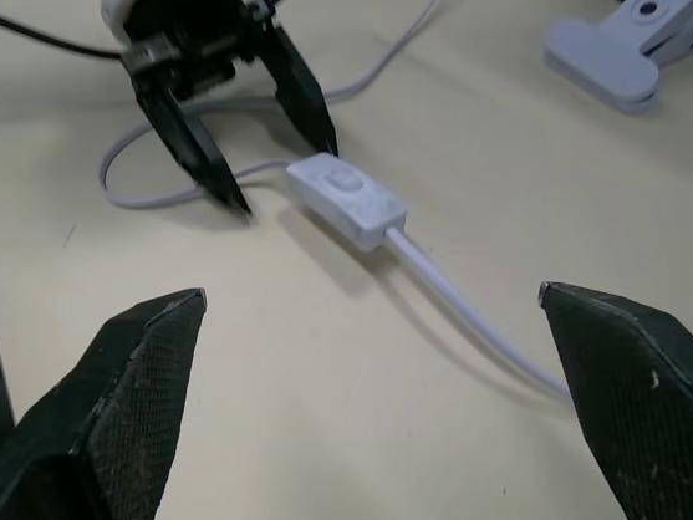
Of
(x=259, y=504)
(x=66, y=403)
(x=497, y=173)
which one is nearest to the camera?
(x=66, y=403)

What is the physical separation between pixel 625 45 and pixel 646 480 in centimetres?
33.2

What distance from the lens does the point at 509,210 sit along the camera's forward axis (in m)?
0.252

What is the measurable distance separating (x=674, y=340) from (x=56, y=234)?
261mm

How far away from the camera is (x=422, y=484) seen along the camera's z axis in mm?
176

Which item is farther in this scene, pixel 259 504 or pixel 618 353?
pixel 259 504

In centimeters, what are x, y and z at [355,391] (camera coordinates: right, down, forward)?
(0.3, 5.3, 19.8)

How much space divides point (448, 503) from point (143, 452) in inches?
5.30

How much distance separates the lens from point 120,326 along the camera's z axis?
75mm

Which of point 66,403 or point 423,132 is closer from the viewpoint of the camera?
point 66,403

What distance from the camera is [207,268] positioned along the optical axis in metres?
0.234

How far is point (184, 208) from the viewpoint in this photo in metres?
0.254

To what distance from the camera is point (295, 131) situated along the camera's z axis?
292mm

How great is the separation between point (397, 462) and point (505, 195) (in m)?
0.148

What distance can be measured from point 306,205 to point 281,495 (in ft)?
0.459

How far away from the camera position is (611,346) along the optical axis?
0.079 meters

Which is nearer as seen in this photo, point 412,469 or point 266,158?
point 412,469

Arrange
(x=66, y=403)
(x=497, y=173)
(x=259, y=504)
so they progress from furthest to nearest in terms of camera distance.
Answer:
(x=497, y=173) → (x=259, y=504) → (x=66, y=403)

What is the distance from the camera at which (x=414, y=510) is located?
0.172m

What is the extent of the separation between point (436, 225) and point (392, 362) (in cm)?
7.7

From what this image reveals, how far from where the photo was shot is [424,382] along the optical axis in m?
0.199

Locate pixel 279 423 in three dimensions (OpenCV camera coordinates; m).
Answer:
(-0.026, 0.063, 0.189)

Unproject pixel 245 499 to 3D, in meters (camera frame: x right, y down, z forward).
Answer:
(-0.035, 0.084, 0.170)
